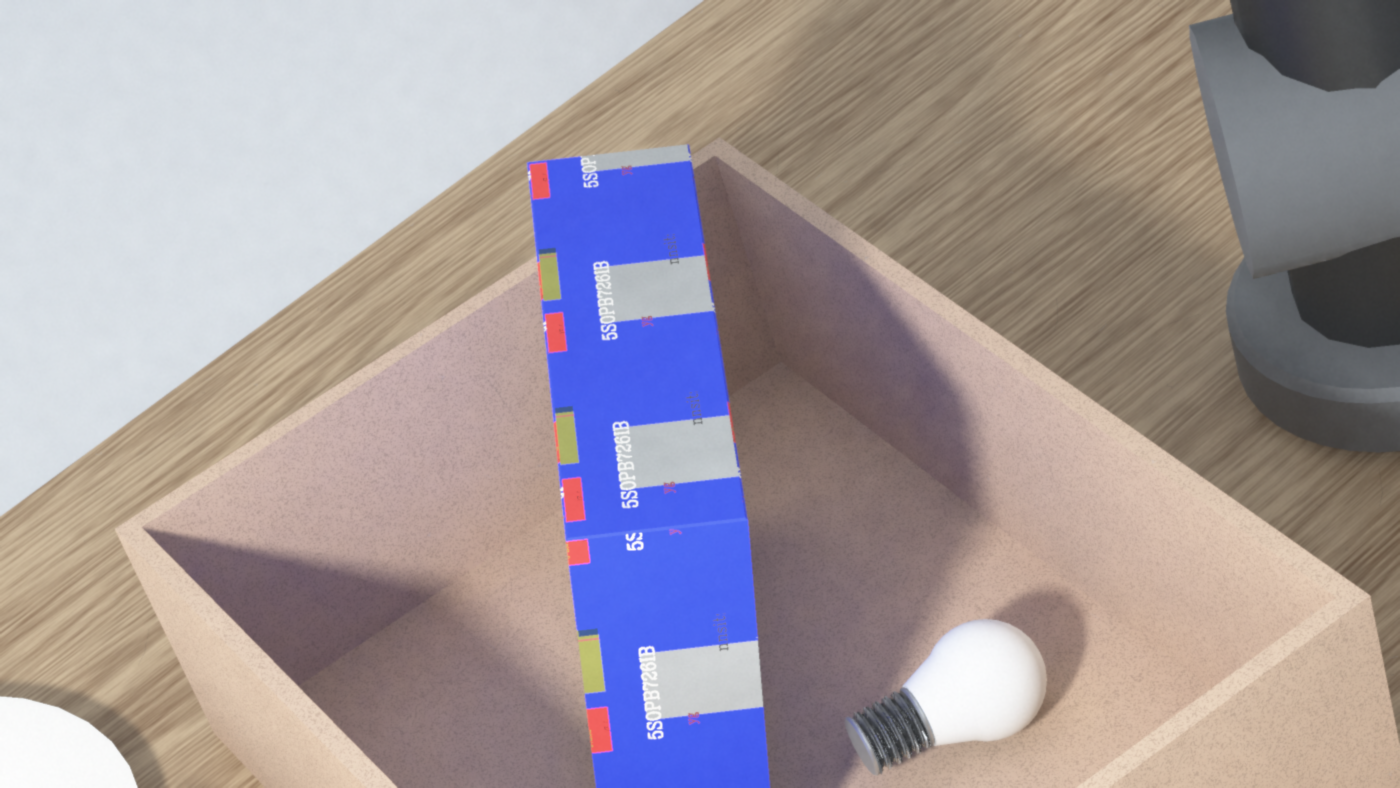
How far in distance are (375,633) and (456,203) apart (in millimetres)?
283

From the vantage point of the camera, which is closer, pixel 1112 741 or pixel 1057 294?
pixel 1112 741

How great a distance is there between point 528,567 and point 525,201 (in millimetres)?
250

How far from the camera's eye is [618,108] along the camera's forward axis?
187.8 cm

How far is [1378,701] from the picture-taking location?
1389 mm

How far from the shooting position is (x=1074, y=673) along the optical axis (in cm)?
152.9

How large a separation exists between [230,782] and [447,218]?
1.142 feet

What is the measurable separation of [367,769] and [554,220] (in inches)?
8.71

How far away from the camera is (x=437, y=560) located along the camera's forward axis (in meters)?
1.646

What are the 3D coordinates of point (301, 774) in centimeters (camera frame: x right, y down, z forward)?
(-15.2, 14.5, 151.0)

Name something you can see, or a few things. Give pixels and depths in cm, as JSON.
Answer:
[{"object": "box", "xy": [648, 474], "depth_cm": 137.3}]

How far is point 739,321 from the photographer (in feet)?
5.523

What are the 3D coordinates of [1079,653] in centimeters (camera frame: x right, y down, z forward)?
(14.8, 10.1, 153.6)

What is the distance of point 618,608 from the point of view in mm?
1374

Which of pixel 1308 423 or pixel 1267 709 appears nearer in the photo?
pixel 1267 709

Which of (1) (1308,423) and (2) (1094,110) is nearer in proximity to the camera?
(1) (1308,423)

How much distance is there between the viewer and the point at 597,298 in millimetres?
1450

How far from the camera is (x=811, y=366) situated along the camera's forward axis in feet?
5.508
